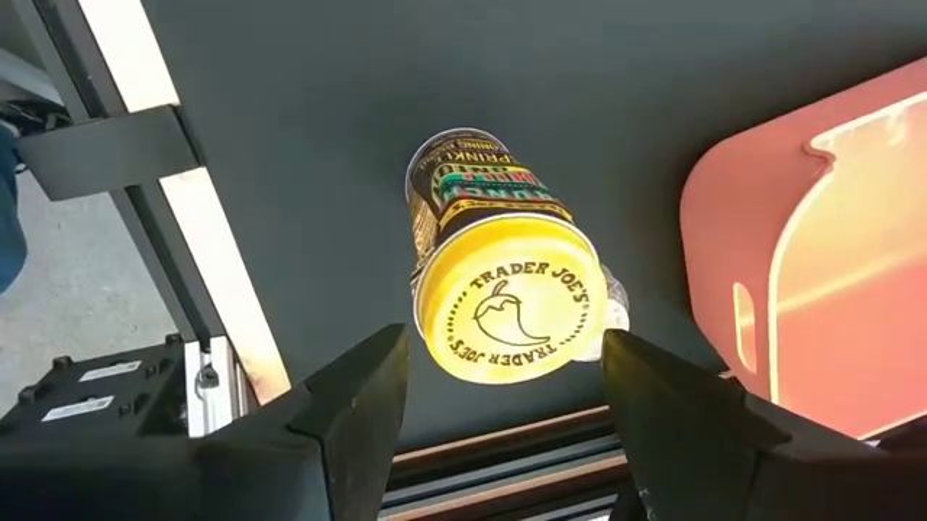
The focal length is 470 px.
the yellow-lidded spice jar at (506, 317) gripper-relative location: Left 0 millimetres, up 1 millimetre and forward 11 millimetres.
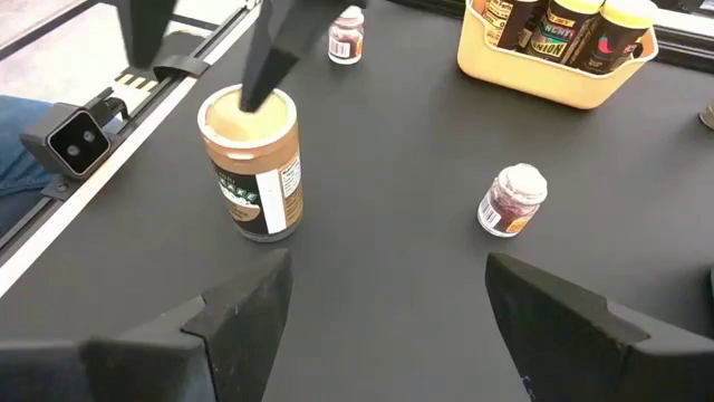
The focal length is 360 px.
the tan lid gripper-relative location: Left 75 millimetres, up 19 millimetres and forward 113 millimetres.
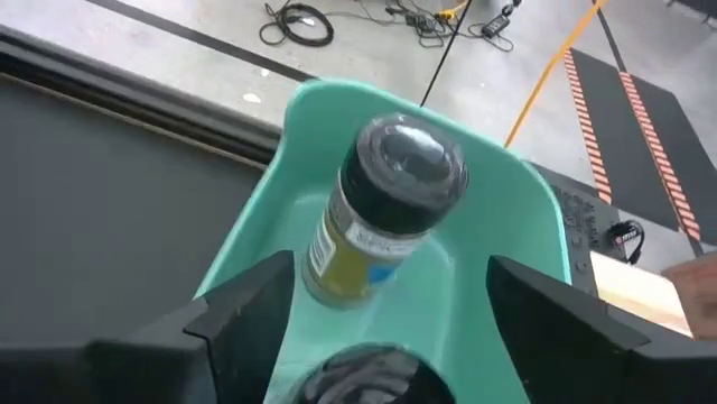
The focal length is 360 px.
the dark-lidded jar at (399, 178) gripper-relative location: Right 2 millimetres, up 20 millimetres and forward 22 millimetres.
